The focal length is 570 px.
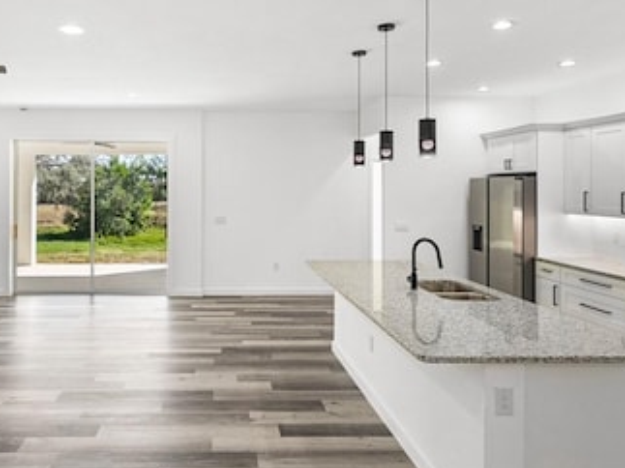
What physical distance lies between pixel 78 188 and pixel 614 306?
6.69 metres

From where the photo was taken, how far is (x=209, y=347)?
5534 mm

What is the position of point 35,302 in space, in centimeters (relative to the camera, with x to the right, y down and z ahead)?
(-378, 93, 729)

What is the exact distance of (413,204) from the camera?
7.57 meters

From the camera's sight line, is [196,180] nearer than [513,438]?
No

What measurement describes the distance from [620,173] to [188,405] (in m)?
4.21

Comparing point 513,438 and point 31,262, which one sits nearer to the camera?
point 513,438

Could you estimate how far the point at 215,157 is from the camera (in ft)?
26.5

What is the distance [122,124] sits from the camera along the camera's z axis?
7778 millimetres

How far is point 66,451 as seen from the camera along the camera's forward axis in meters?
3.20

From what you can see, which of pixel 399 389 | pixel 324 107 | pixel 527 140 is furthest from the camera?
pixel 324 107

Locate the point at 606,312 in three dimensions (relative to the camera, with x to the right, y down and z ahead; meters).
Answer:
(2.30, 0.61, 5.11)

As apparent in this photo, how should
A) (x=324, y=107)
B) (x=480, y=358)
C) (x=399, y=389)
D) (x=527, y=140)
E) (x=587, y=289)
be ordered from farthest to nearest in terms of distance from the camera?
1. (x=324, y=107)
2. (x=527, y=140)
3. (x=587, y=289)
4. (x=399, y=389)
5. (x=480, y=358)

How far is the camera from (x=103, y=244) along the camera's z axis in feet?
26.8

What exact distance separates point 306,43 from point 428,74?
1.78 m

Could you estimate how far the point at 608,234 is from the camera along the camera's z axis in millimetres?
6137

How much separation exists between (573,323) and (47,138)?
7023 mm

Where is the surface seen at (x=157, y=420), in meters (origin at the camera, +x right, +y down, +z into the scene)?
(-1.04, 1.22, 3.71)

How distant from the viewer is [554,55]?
5.21 metres

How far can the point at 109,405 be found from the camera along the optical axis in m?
3.92

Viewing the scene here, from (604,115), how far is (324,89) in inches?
108

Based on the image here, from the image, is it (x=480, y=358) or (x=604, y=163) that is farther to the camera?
(x=604, y=163)

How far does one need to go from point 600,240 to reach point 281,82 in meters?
3.55
